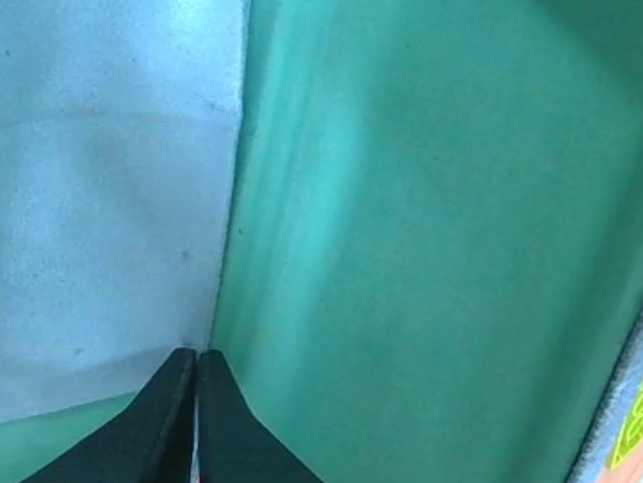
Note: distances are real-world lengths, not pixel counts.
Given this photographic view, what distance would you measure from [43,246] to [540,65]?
8.0 centimetres

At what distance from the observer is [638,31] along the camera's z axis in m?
0.099

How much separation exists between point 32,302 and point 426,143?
2.71 inches

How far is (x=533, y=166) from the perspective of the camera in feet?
0.358

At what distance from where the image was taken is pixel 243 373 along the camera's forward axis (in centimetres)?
14.6

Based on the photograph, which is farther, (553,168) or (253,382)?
(253,382)

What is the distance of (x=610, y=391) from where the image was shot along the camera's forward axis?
104mm

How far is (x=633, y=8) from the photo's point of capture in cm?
9.9

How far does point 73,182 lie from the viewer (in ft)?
0.399

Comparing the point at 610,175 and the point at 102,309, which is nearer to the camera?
the point at 610,175

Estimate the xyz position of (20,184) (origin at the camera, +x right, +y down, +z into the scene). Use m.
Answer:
(-0.047, -0.009, 0.116)

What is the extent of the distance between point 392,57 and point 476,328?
0.142ft

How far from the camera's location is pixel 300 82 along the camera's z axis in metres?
0.132

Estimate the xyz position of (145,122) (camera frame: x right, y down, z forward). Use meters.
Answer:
(-0.030, -0.020, 0.126)

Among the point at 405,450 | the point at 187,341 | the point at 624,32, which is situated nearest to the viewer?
the point at 624,32

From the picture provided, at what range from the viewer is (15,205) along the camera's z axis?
4.57 inches

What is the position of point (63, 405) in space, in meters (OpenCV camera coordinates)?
(-0.048, 0.030, 0.136)

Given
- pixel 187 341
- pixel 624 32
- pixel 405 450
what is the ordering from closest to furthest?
pixel 624 32
pixel 405 450
pixel 187 341

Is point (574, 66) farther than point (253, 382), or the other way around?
point (253, 382)

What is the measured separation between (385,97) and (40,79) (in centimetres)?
5.3

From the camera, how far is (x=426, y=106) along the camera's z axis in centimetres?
11.9

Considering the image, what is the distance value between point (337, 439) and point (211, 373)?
2.6 centimetres

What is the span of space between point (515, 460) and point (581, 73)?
0.054 metres
